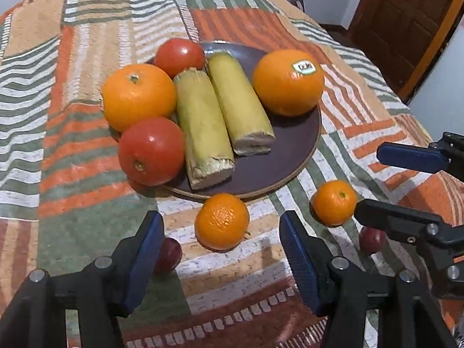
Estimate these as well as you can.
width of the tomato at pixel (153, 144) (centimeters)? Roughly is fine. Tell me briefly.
The tomato at pixel (153, 144) has a width of 4 cm.
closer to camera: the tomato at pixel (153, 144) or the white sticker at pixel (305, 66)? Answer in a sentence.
Looking at the tomato at pixel (153, 144) and the white sticker at pixel (305, 66), the camera sits closer to the tomato.
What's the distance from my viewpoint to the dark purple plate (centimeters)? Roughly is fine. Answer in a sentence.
From the look of it, the dark purple plate is 19 cm from the camera.
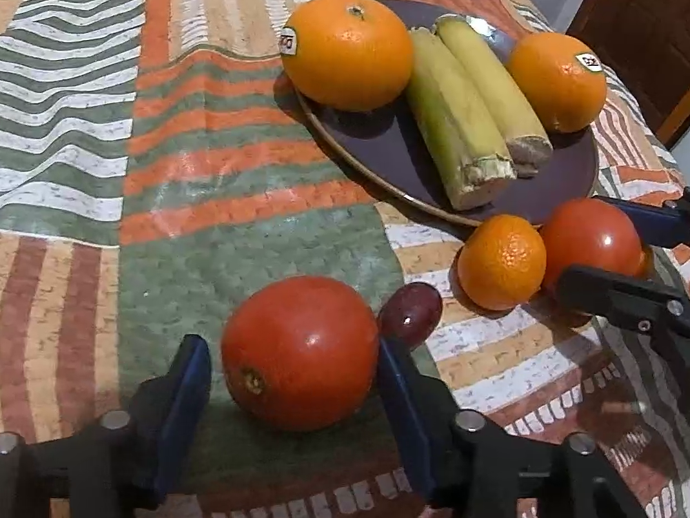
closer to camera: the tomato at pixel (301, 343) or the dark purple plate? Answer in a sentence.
Looking at the tomato at pixel (301, 343) and the dark purple plate, the camera sits closer to the tomato.
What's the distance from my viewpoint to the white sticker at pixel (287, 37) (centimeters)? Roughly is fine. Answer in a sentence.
From the look of it, the white sticker at pixel (287, 37) is 16 cm from the camera.
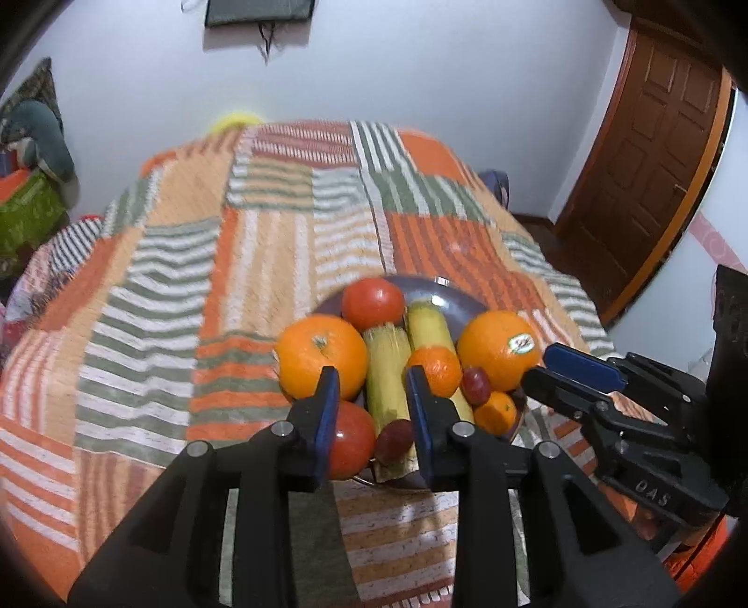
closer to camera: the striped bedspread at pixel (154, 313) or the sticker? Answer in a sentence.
Looking at the striped bedspread and the sticker, the camera sits closer to the sticker.
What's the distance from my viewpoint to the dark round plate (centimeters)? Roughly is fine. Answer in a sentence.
From the look of it, the dark round plate is 26 cm from the camera.
